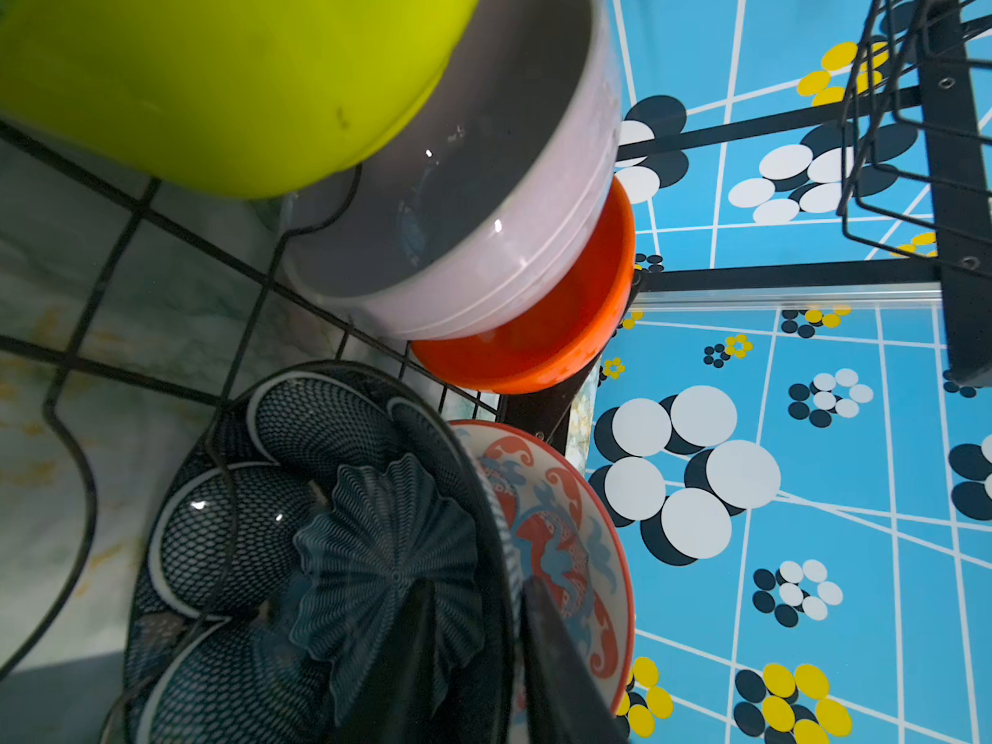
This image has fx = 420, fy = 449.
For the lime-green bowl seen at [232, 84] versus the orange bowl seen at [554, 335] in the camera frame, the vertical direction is up.
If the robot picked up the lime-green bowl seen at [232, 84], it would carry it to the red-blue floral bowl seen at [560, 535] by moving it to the right in the frame.
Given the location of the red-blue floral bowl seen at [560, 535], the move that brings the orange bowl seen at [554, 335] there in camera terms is 5mm right, 78mm down and 11mm forward.
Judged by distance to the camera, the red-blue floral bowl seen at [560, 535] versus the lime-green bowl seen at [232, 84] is farther.
